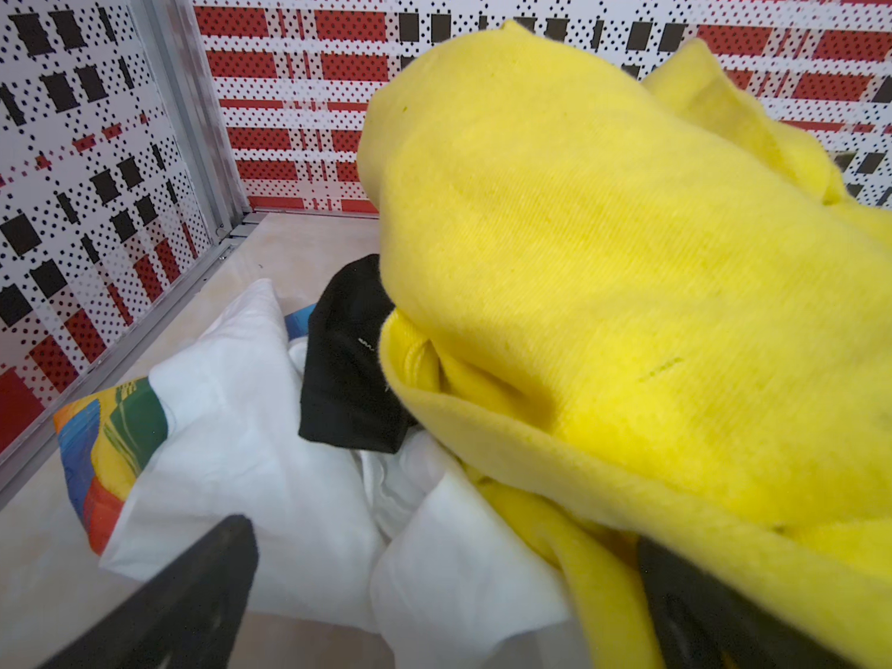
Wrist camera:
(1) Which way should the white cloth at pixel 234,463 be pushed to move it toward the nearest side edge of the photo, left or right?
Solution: Left.
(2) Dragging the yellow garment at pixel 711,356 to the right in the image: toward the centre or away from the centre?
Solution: Away from the centre.
